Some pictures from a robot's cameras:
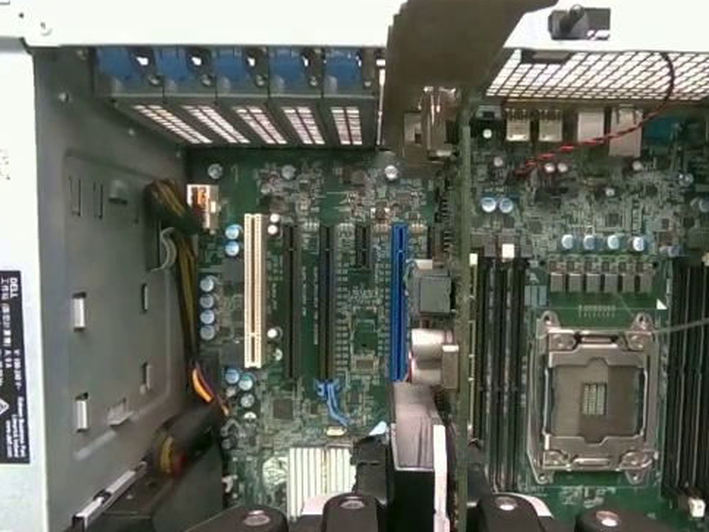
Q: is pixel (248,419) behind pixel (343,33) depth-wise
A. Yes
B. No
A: A
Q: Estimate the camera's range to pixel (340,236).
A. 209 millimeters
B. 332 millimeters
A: B
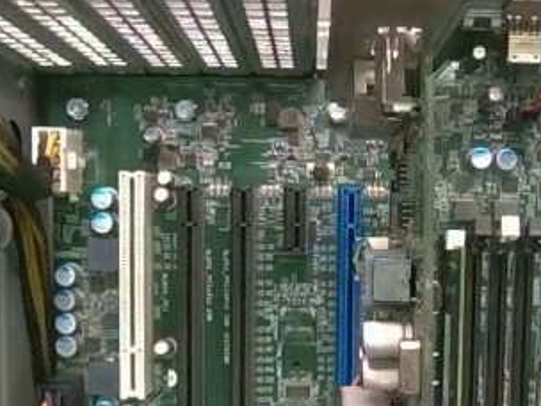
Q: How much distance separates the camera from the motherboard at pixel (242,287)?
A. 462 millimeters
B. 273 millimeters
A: B
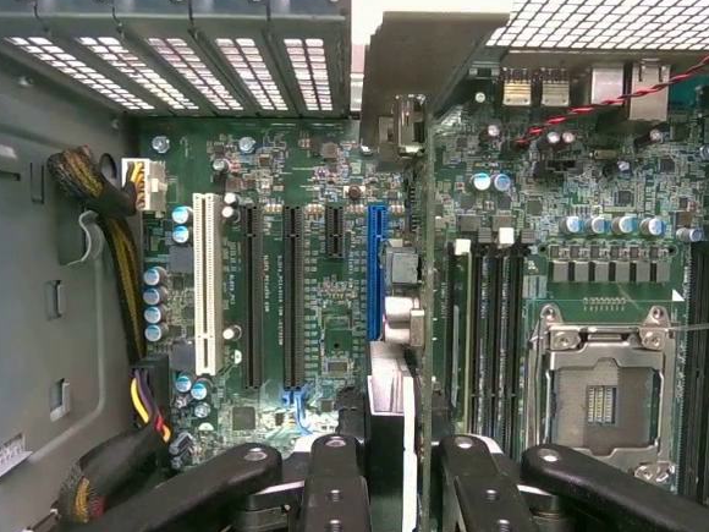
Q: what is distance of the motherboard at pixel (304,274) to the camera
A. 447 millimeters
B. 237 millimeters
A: B
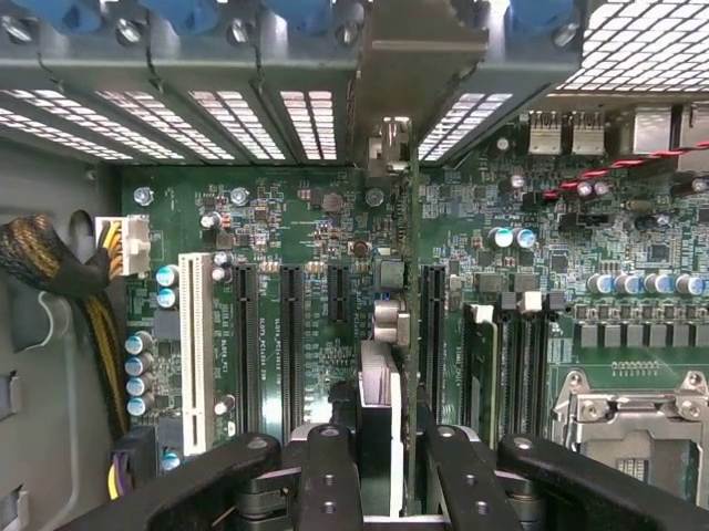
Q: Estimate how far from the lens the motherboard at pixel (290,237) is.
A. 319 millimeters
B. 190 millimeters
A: B
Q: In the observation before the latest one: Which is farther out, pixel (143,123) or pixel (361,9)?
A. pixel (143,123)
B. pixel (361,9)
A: A
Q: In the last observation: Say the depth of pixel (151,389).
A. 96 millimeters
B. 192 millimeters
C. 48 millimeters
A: B
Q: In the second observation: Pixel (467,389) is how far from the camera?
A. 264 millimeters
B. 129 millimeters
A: A
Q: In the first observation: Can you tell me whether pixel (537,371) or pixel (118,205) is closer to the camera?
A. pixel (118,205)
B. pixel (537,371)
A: A
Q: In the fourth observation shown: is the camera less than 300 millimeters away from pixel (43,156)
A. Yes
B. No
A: A
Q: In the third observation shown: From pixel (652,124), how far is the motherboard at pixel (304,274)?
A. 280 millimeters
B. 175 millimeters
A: B
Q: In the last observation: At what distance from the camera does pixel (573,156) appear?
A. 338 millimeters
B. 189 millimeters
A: B
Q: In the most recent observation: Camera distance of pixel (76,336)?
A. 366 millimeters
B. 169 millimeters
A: B
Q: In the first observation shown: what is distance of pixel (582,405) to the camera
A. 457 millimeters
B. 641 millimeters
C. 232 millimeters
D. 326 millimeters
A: D
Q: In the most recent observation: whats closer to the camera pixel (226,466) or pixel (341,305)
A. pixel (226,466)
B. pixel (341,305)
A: A
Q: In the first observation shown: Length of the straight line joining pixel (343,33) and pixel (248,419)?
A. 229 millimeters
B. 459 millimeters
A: A
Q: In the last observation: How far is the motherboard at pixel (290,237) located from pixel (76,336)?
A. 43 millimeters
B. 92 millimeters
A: B
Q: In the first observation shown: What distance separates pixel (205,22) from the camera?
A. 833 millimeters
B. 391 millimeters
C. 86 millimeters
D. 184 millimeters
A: D
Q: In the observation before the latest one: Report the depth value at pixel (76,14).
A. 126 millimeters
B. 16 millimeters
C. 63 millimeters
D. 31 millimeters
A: A
